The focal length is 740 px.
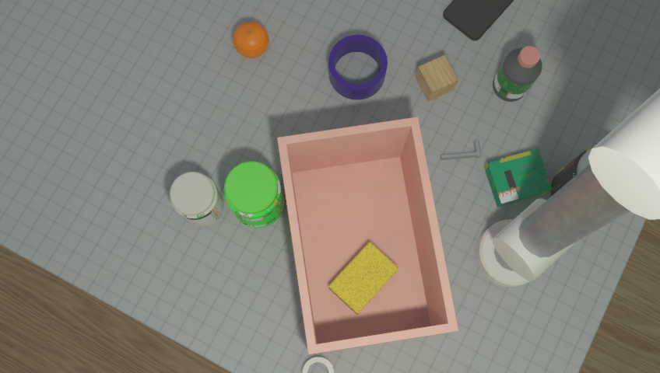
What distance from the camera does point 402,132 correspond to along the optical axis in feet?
3.490

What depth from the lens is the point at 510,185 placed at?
3.811 feet

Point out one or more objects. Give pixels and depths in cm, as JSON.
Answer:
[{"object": "sponge", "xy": [363, 277], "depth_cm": 112.6}, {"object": "cube", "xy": [436, 78], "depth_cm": 118.2}, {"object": "bottle", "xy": [517, 74], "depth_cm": 113.1}, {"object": "jar", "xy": [254, 194], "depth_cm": 106.5}]

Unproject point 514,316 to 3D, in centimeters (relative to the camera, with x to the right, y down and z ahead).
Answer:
(28.7, 20.3, 114.6)

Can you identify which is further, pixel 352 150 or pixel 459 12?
pixel 459 12

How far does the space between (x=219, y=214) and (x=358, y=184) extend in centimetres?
22.7

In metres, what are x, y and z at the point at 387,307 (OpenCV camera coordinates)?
(0.089, 0.188, 1.146)

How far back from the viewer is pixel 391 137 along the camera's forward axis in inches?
42.61

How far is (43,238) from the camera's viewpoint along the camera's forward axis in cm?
117.1

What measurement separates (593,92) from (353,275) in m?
0.508

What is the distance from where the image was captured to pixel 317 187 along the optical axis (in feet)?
3.898

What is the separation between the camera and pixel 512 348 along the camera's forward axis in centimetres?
113.6

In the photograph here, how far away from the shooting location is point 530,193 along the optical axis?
115.9cm

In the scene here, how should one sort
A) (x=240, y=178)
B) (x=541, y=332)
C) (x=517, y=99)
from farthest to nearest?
1. (x=517, y=99)
2. (x=541, y=332)
3. (x=240, y=178)

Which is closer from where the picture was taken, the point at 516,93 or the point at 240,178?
the point at 240,178

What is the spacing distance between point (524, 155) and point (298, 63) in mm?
401

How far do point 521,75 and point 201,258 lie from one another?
57.3 cm

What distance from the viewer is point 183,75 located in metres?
1.233
